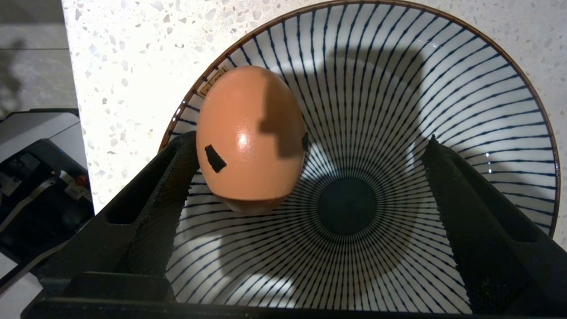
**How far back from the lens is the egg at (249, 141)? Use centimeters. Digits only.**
8.8

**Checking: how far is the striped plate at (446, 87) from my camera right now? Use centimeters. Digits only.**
11.8

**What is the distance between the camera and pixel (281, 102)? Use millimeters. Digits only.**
91

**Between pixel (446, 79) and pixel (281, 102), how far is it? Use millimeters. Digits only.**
72

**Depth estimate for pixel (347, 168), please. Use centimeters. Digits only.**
13.4

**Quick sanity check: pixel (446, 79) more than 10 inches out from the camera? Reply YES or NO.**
NO.

